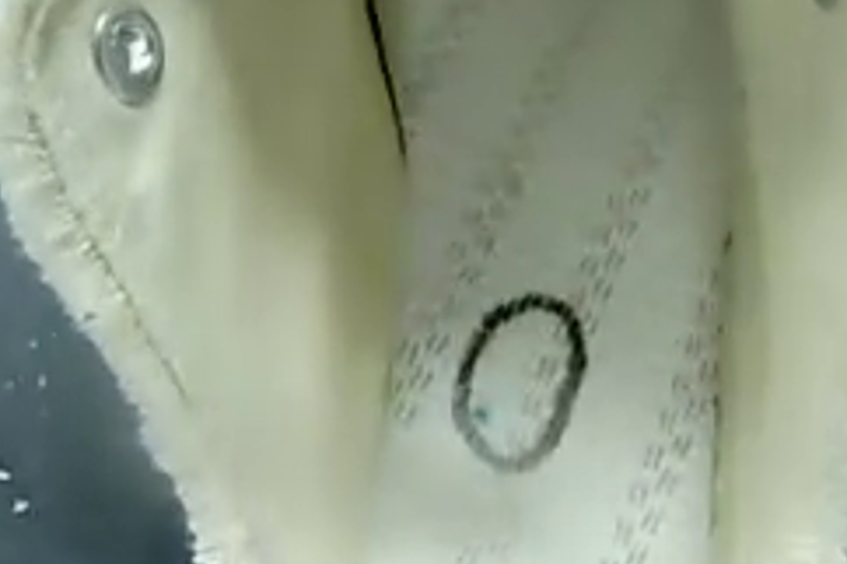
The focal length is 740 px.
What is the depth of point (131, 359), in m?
0.067
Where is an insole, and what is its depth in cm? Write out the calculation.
Position in the image: (554, 29)
Edges: (400, 327), (718, 331)
Size in pixels = sqrt((718 - 400)**2 + (331 - 327)**2) = 318 px
Real size ~ 6.1 cm
Depth = focal length * real size / size in pixels = 740 * 6.1 / 318 = 14.2 cm
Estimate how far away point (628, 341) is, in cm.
13.8
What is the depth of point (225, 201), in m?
0.083
